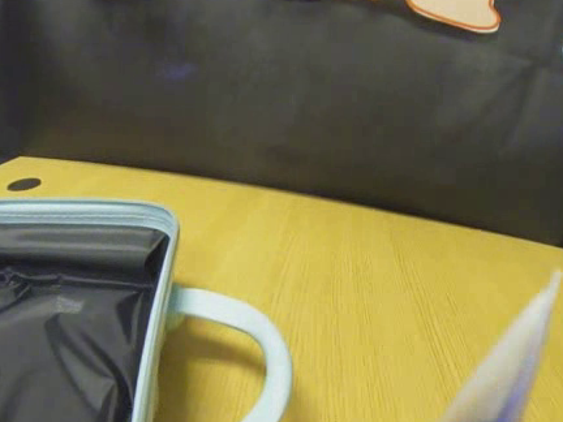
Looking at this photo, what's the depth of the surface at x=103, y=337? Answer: 0.258 metres.
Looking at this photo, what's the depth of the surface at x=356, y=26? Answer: 0.528 metres.
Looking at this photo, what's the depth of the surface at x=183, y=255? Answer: 0.406 metres.
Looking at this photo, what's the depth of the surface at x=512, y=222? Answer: 0.613 metres.
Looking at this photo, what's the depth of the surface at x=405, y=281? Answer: 0.407 metres.
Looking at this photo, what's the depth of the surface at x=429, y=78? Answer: 0.544 metres.
